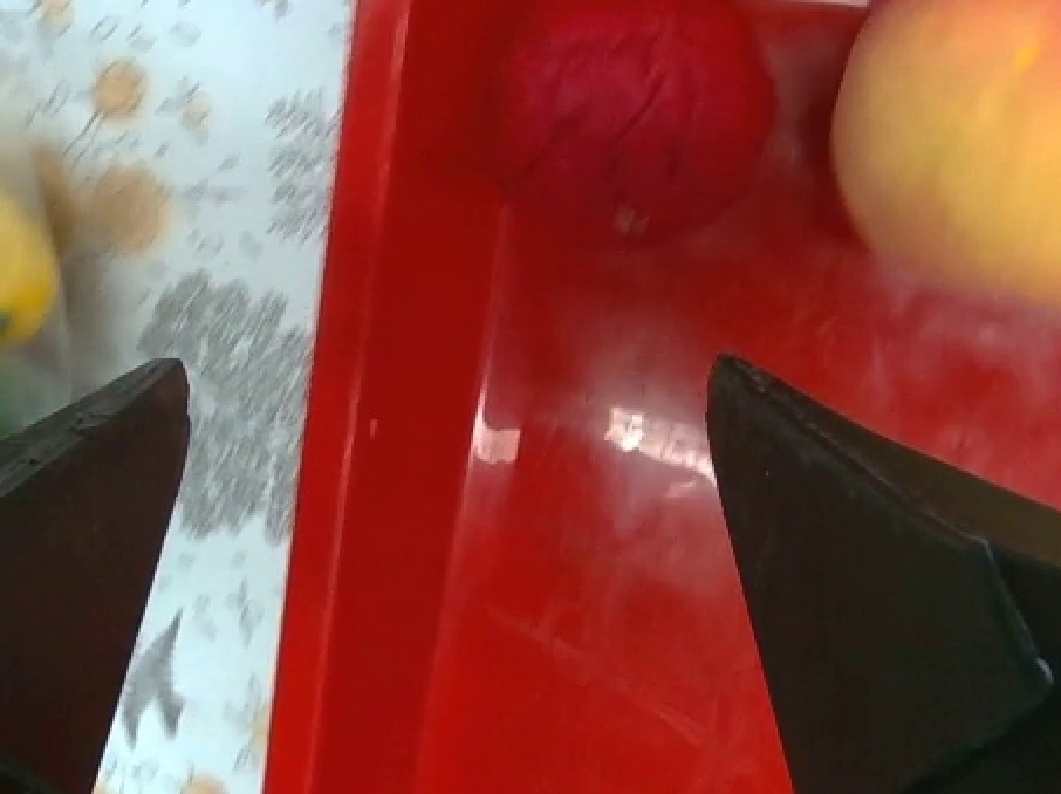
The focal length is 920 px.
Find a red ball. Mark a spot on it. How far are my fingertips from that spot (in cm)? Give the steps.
Where the fingertips would meet: pixel (446, 382), depth: about 14.9 cm
Red ball: pixel (633, 83), depth: about 18.1 cm
Forward = object depth - fingertip depth = 18.1 - 14.9 = 3.2 cm
Right of the fingertips: about 3.7 cm
Down from the fingertips: about -5.5 cm
Straight-line distance = sqrt(forward^2 + right^2 + down^2) = sqrt(3.2^2 + 3.7^2 + (-5.5)^2) = 7.4 cm
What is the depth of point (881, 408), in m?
0.236
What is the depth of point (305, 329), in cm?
28.9
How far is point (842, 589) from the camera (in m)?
0.098
